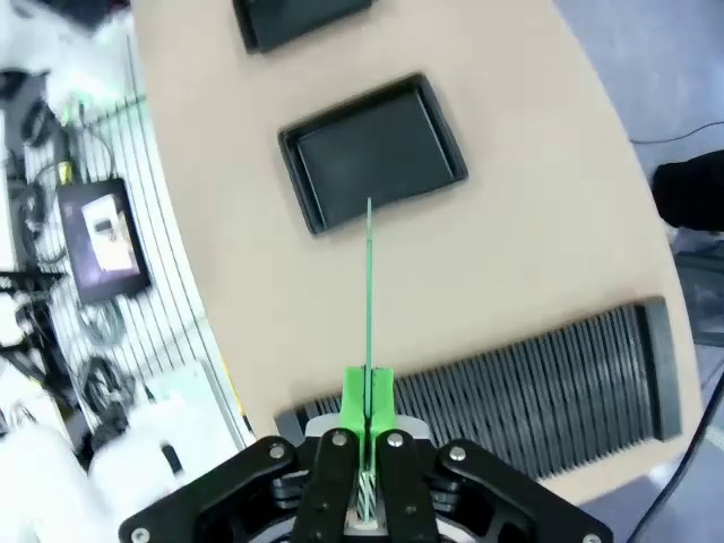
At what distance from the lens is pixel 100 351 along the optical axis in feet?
2.426

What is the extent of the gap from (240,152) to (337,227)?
18.1 centimetres

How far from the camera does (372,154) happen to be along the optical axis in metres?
0.470

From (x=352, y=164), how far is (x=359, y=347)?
223 millimetres

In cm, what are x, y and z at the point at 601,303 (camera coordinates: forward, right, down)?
(42.8, 28.9, 2.5)

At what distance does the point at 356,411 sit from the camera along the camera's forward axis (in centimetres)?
12.3

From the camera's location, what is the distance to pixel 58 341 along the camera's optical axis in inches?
30.43

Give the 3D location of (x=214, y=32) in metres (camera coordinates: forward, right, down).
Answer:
(0.504, -0.225, -0.383)

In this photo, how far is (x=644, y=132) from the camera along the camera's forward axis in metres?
1.188

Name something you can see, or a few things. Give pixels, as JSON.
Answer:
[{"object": "BCB", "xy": [369, 283]}]

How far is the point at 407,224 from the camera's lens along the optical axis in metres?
0.470

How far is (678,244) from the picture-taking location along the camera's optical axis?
3.810 feet

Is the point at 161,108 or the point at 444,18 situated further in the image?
the point at 161,108

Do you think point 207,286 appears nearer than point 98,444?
Yes

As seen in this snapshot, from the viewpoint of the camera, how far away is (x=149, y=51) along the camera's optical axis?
529 millimetres

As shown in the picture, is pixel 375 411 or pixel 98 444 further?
pixel 98 444

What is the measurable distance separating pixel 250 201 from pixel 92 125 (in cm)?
54.1

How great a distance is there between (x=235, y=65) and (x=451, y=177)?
346mm
